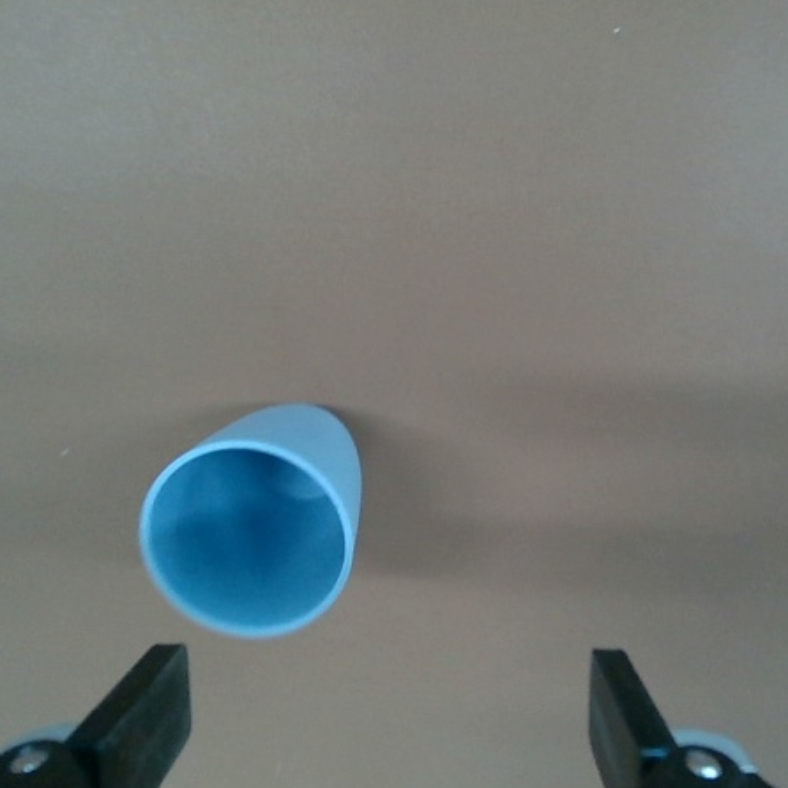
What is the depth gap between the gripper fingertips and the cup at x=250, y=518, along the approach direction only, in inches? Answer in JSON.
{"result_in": 6.0}
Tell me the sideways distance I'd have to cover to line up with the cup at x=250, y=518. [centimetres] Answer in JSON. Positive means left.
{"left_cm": 7.5}
